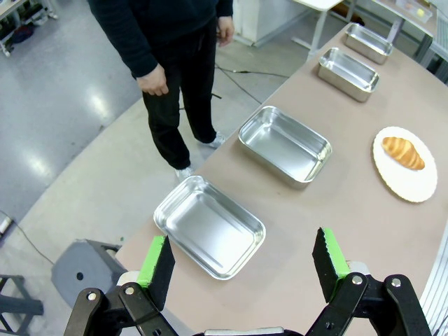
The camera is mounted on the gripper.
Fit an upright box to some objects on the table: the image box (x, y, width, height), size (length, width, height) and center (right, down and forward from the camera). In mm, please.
rectangular metal tray: [154, 176, 112, 104]; [185, 131, 52]; [-26, 112, 466] mm
rectangular metal tray: [239, 106, 93, 82]; [188, 142, 55]; [128, -45, 544] mm

